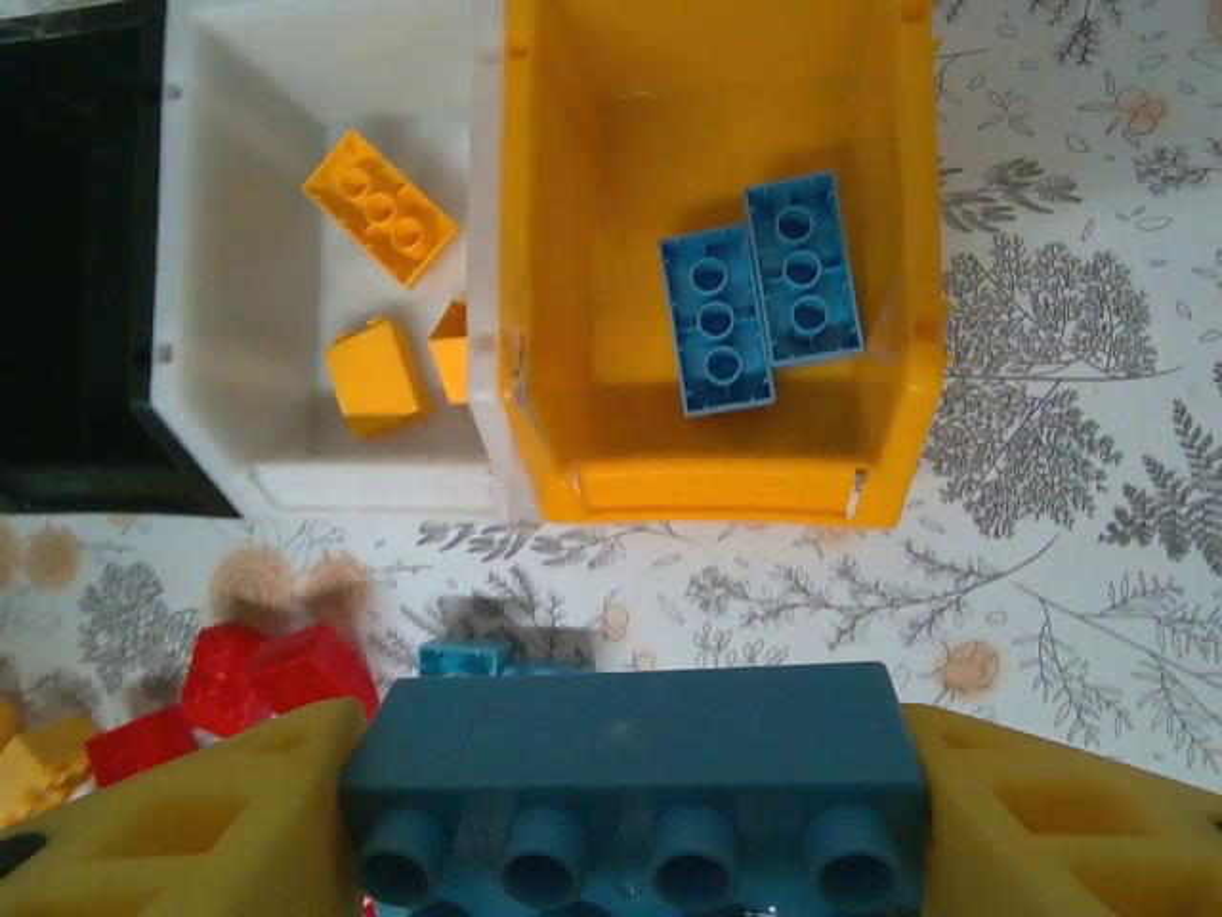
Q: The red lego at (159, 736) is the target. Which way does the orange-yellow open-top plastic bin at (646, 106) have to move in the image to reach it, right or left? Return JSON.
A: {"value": "left"}
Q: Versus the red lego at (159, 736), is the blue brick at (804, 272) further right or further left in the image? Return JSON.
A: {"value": "right"}
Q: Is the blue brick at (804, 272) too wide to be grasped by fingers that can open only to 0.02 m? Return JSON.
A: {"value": true}
